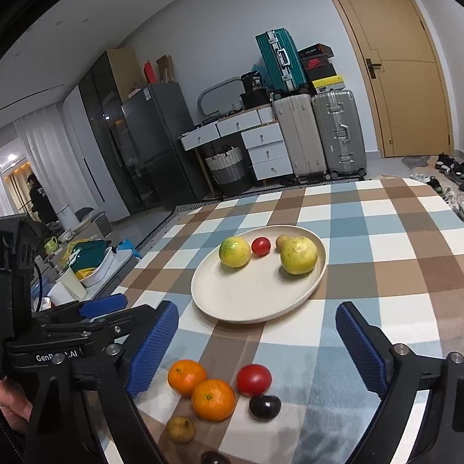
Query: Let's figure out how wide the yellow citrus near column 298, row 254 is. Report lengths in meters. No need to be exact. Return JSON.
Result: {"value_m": 0.05}
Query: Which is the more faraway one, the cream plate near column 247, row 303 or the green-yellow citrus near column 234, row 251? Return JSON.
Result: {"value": "green-yellow citrus"}
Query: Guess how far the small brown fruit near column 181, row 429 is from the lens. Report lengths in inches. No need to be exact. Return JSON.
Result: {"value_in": 5}
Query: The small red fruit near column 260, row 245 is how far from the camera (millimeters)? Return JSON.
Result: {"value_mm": 349}
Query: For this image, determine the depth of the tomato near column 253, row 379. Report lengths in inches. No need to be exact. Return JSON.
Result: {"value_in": 7}
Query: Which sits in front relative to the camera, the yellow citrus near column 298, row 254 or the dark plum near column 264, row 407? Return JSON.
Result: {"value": "dark plum"}
